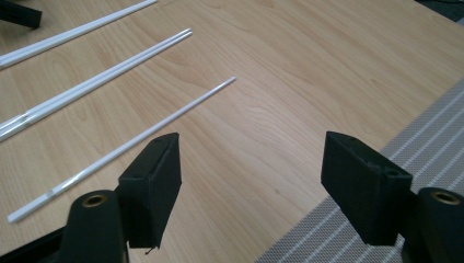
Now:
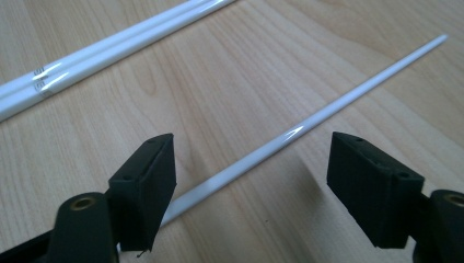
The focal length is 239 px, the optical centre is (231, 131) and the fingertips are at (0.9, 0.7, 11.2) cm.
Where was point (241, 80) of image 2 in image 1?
[130, 108]
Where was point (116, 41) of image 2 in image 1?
[66, 94]
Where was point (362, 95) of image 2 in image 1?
[190, 109]
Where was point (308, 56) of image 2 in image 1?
[166, 93]
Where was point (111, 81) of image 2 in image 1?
[62, 115]
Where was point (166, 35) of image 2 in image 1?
[93, 89]
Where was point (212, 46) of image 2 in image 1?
[117, 93]
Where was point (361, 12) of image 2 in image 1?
[197, 67]
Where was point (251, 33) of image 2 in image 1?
[138, 84]
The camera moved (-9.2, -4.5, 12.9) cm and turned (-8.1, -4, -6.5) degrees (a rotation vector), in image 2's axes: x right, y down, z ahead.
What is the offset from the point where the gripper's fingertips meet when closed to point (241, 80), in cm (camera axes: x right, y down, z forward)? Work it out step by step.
In image 1: (130, 108)
Lens distortion: small
With the camera's turn undone = (130, 108) rotated by (8.1, 4, 6.5) degrees = (152, 64)
Shift in x = 152 - 241 = -89 px
Pixels from centre = 152 - 231 = -79 px
Depth = (focal length · move right - pixels from centre · move ahead) / shift = (239 · (-9.2) - (-79) · 12.9) / (-89) = (-2198.8 - (-1019.1)) / (-89) = -1179.7 / (-89) = 13.3 cm
Right of the camera = (x - centre x) · depth / focal length = (241 - 231) · 13.3 / 239 = 0.6 cm
Down from the camera = (y - centre y) · depth / focal length = (80 - 131) · 13.3 / 239 = -2.8 cm
Offset = (right, down, depth) - fingertips = (0.6, -2.8, 13.3) - (0.9, 0.7, 11.2) = (-0.3, -3.5, 2.1) cm
Between the fingers? no
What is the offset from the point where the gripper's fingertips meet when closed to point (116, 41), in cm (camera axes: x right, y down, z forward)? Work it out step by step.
In image 1: (66, 94)
Lens distortion: small, but there's too little parallax to triangulate reliably
Depth ≈ 13.5 cm
Right of the camera = (x - centre x) · depth / focal length = (116 - 231) · 13.5 / 239 = -6.5 cm
Down from the camera = (y - centre y) · depth / focal length = (41 - 131) · 13.5 / 239 = -5.1 cm
Offset = (right, down, depth) - fingertips = (-6.5, -5.1, 13.5) - (0.9, 0.7, 11.2) = (-7.4, -5.8, 2.3) cm
Between the fingers? no
